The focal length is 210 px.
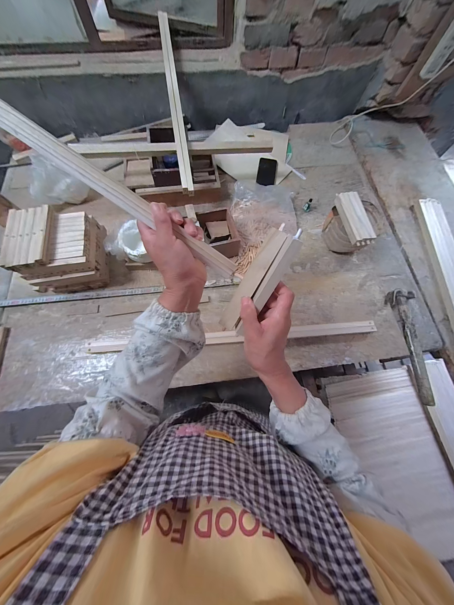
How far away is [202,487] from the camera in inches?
7.20

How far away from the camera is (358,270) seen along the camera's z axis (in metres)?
0.716

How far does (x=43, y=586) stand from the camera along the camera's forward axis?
12.5 cm

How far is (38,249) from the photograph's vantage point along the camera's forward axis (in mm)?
510

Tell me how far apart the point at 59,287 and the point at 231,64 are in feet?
3.334

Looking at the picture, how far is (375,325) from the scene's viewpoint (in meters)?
0.634

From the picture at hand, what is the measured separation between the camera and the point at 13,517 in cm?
15.7

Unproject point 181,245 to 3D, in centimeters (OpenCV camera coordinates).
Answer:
(-5.9, -7.5, 27.1)

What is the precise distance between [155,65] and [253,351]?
1094mm

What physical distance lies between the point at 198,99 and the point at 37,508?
1.221 metres

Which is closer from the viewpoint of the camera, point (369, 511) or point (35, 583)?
point (35, 583)

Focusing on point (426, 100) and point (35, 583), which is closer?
point (35, 583)

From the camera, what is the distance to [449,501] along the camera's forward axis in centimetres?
99.9

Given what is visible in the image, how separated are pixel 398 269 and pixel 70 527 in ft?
3.208

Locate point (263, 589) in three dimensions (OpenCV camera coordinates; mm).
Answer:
(26, 207, 150)

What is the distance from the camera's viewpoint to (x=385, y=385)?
3.766 ft

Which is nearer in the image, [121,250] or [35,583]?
[35,583]

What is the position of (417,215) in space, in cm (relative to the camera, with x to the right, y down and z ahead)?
(72.5, -33.2, 78.9)

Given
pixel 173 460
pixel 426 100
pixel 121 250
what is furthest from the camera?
pixel 426 100

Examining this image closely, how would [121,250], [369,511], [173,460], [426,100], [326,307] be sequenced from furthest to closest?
[426,100], [326,307], [121,250], [369,511], [173,460]

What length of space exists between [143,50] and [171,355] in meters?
1.169

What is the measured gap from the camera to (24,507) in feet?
0.540

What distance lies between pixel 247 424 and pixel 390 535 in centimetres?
22.6
